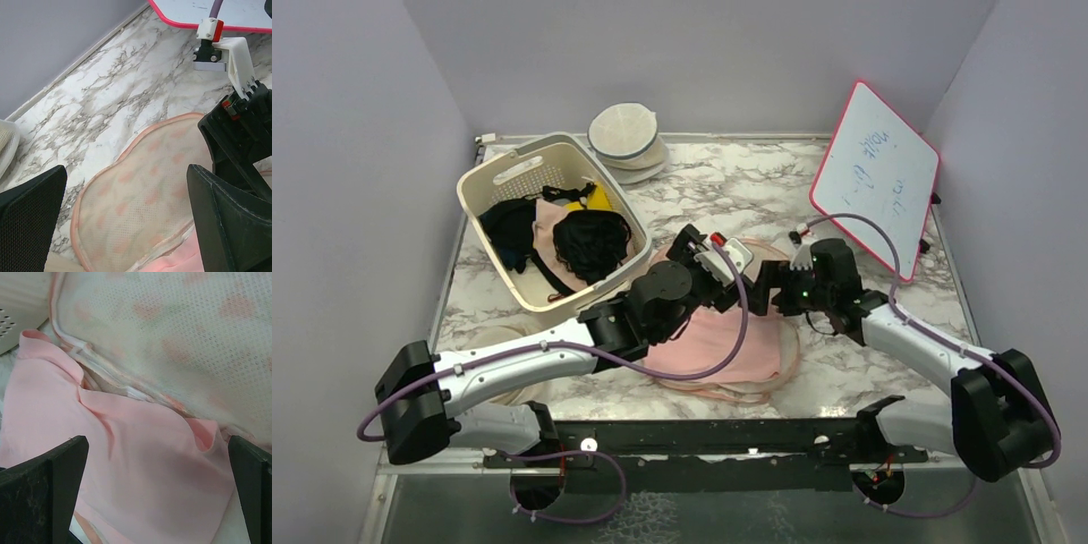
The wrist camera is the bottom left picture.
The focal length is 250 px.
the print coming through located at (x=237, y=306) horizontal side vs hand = right
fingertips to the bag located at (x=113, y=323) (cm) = 13.8
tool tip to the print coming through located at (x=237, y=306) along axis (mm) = 74
